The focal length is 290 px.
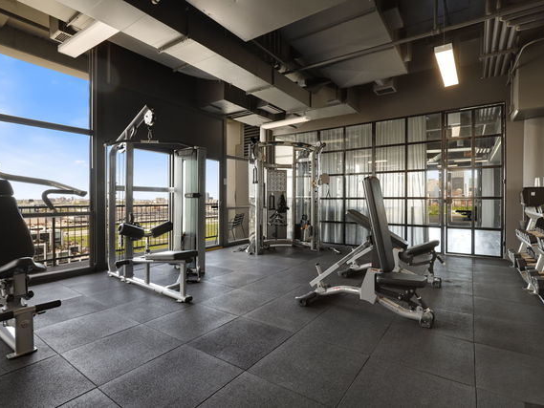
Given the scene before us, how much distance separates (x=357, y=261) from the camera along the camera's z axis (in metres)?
5.16

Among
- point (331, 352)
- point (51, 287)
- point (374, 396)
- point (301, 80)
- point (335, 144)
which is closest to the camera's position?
point (374, 396)

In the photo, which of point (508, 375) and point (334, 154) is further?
point (334, 154)

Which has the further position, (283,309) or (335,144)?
(335,144)

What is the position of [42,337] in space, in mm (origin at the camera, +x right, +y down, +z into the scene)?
(-1881, 1099, 2435)

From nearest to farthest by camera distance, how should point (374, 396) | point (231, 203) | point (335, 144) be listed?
point (374, 396), point (335, 144), point (231, 203)

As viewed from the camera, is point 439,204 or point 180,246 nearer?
point 180,246

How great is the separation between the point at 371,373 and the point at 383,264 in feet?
3.12

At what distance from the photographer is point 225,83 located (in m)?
5.72

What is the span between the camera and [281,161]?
26.7 ft

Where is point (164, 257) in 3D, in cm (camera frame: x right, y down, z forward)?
(-120, 60, 330)

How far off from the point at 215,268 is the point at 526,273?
4.24 m

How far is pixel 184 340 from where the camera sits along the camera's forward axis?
7.71 feet

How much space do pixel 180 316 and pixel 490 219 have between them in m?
5.62

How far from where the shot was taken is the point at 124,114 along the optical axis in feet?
16.6

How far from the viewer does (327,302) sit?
322 cm

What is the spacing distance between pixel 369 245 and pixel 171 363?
2.19 m

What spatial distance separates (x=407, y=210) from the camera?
6.22 metres

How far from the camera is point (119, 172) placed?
4475mm

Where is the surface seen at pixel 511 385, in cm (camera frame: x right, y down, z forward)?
(145, 110, 174)

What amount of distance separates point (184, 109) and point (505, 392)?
621 cm

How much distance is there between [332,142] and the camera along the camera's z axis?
23.8 feet

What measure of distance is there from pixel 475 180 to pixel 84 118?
22.6ft
